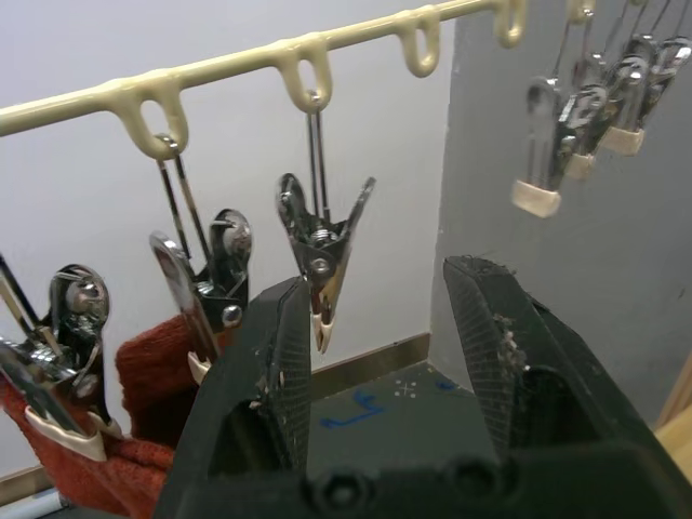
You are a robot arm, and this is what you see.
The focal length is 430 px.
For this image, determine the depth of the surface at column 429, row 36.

About 168 mm.

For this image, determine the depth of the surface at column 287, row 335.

About 79 mm.

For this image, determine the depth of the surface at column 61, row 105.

About 126 mm.

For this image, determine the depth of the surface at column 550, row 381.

About 65 mm.

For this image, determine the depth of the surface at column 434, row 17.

About 163 mm.

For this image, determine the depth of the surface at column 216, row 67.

About 144 mm.

